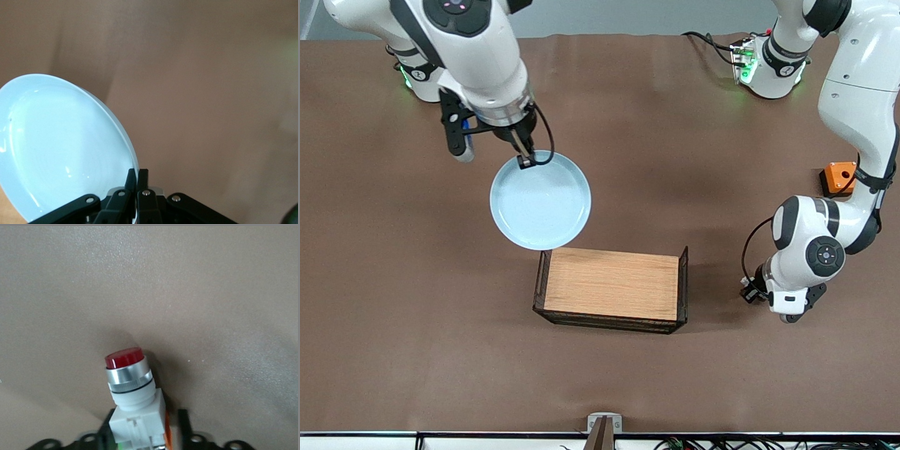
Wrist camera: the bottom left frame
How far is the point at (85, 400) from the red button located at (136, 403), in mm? 55
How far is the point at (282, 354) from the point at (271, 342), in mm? 12
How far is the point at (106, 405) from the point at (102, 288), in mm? 84
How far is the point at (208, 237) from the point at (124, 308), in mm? 71
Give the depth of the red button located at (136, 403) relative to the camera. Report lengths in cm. 12.6
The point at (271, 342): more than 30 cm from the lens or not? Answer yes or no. no
